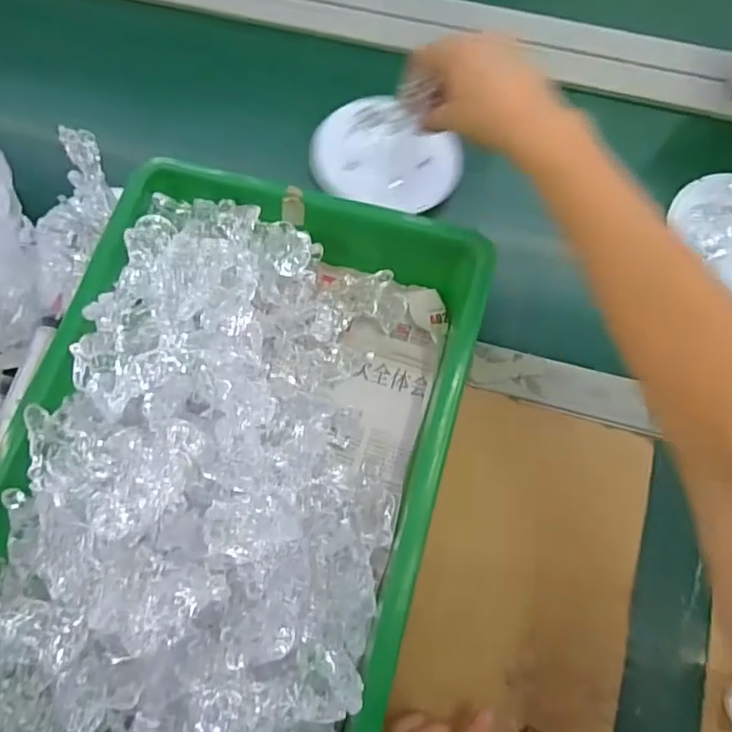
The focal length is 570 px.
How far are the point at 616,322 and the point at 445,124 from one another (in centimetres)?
20.5

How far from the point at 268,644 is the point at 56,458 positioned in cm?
17.4

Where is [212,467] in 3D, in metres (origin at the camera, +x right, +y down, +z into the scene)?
(-0.105, 0.070, 0.383)

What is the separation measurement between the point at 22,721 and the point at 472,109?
47.6 cm

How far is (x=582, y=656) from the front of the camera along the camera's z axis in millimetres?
393

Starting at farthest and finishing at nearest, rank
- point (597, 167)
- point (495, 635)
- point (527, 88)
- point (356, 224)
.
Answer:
point (356, 224), point (495, 635), point (527, 88), point (597, 167)

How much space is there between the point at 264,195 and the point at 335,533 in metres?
0.254

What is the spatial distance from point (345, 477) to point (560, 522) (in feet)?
0.533

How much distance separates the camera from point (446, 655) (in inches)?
15.53

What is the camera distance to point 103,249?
1.316ft

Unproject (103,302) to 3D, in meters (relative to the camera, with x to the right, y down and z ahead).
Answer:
(-0.176, -0.042, 0.376)

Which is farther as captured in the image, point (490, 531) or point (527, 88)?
point (490, 531)

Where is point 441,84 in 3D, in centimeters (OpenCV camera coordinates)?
(5.2, -19.7, 40.0)

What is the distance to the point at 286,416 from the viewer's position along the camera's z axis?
1.348ft

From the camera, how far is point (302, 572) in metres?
0.369

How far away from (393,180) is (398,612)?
359mm

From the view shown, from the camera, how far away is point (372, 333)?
1.550 ft

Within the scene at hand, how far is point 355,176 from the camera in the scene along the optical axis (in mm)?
518

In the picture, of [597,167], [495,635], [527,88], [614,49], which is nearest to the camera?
[597,167]

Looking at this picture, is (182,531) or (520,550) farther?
(520,550)

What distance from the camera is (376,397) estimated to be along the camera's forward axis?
1.489 ft

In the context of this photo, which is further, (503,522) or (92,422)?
(503,522)

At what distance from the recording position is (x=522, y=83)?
0.364m
